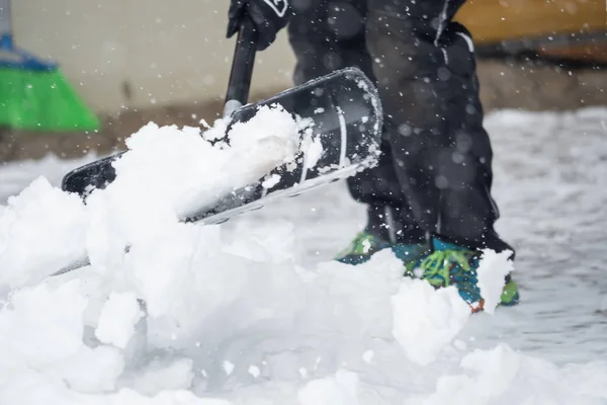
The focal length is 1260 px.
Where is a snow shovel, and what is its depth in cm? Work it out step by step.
Location: (310, 99)
Edge pixels: (67, 190), (379, 105)
Apparent span = √((379 − 67)² + (190 − 105)²) = 323 px
Real span ≈ 46.4 cm
Distance from the camera = focal length × real span / apparent span = 1260 × 46.4 / 323 = 181.0 cm
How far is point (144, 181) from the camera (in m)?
1.736
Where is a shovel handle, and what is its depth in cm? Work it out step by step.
Location: (241, 69)
Edge pixels: (231, 114), (250, 21)
Apparent span = √((250 − 231)² + (114 − 21)²) = 95 px
Real span ≈ 15.2 cm
Distance from the camera = focal length × real span / apparent span = 1260 × 15.2 / 95 = 201.6 cm
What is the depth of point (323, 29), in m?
2.297
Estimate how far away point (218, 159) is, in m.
1.755
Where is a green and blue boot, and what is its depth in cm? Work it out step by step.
Location: (460, 273)
Edge pixels: (426, 256), (517, 303)
Apparent span = √((517 − 426)² + (303 − 256)²) = 102 px
Real span ≈ 16.5 cm
Distance from the camera = focal length × real span / apparent span = 1260 × 16.5 / 102 = 203.8 cm
